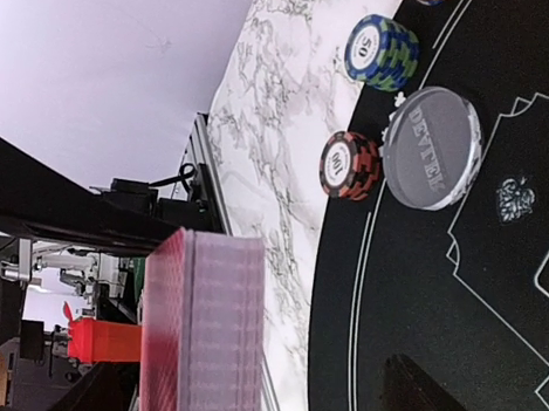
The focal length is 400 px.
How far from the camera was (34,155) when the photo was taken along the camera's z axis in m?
0.625

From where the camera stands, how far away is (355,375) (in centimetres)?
21.9

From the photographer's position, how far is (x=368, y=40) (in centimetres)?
20.8

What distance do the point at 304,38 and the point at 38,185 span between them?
0.299m

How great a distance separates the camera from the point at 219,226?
1.524ft

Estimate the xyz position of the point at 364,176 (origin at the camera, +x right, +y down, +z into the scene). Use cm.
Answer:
(5.1, -1.6, 22.4)

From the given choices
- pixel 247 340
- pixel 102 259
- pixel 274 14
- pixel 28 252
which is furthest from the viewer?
pixel 102 259

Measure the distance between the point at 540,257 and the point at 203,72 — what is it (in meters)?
0.557

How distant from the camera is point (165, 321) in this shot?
0.083 metres

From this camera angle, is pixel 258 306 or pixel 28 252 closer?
pixel 258 306

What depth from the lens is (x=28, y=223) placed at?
0.085 metres

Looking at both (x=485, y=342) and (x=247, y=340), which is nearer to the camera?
(x=247, y=340)

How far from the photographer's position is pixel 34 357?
279.9 cm

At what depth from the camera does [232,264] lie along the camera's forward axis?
0.249ft

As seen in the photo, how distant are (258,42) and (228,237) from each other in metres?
0.403

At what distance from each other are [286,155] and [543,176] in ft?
0.750

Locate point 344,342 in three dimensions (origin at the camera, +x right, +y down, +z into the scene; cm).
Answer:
(4.3, 8.3, 23.4)

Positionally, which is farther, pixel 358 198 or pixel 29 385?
pixel 29 385

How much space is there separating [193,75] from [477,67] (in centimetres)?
50.1

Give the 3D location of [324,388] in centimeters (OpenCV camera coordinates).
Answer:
(3.3, 11.8, 24.3)

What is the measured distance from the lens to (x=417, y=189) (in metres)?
0.187

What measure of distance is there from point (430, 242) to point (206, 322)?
0.145 meters

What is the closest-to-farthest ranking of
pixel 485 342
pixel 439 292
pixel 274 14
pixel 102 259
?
1. pixel 485 342
2. pixel 439 292
3. pixel 274 14
4. pixel 102 259
